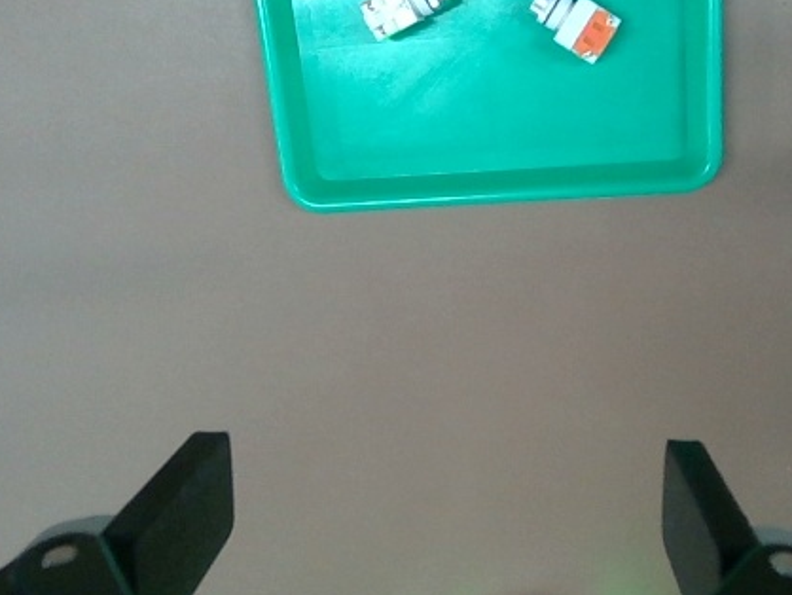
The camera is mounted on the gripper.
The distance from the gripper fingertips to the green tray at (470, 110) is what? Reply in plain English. Around 0.430 m, I'd say.
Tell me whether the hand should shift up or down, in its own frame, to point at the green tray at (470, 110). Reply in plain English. Shift up.
